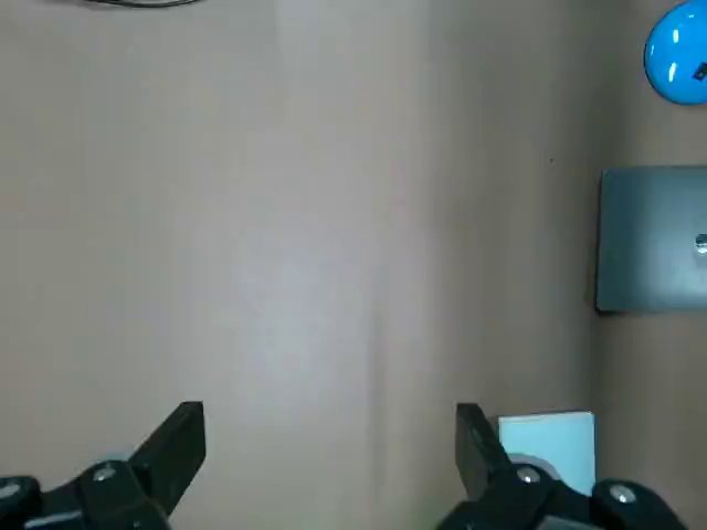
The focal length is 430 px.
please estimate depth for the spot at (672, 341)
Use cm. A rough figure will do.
65 centimeters.

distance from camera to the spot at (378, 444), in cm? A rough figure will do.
It's 68 centimeters away.

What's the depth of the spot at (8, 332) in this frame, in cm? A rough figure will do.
Roughly 69 centimeters from the viewpoint.

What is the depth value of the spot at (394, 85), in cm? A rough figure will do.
It's 63 centimeters away.

